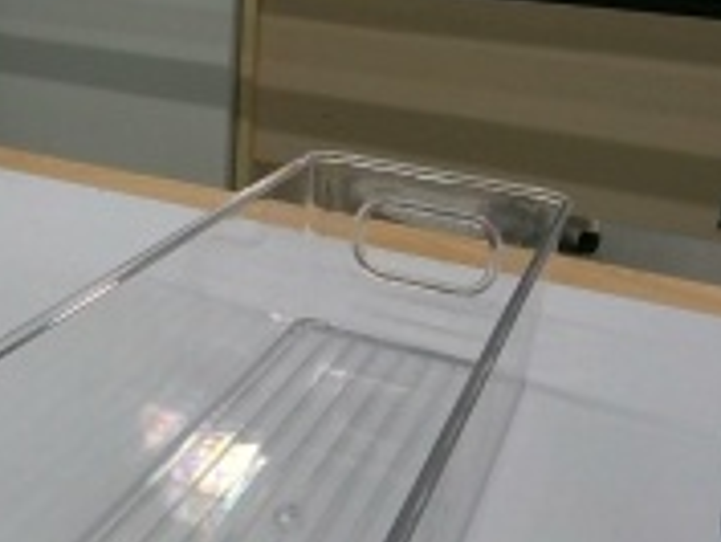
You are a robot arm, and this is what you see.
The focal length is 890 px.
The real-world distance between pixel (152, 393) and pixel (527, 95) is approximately fifty inches.
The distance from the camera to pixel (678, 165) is fifty-six inches.
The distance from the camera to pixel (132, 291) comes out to nine inches.
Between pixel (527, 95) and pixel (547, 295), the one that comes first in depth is pixel (547, 295).
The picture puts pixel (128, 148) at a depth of sixty-six inches.
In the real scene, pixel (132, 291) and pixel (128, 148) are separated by sixty inches, point to point.
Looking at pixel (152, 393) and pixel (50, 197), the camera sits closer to pixel (152, 393).
